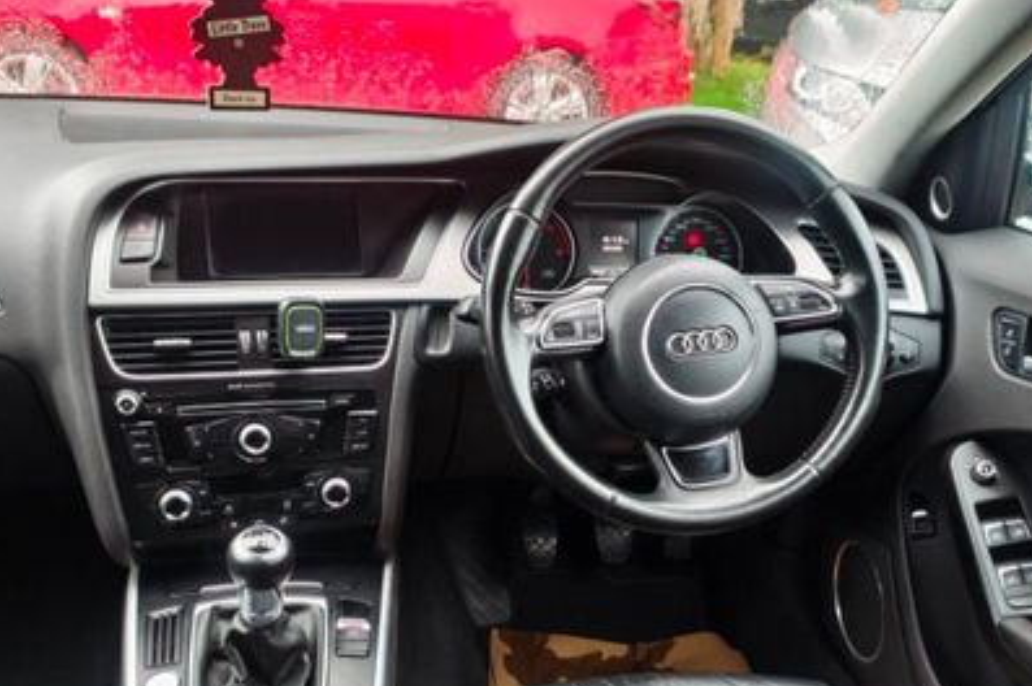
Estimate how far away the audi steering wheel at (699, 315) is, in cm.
93.5
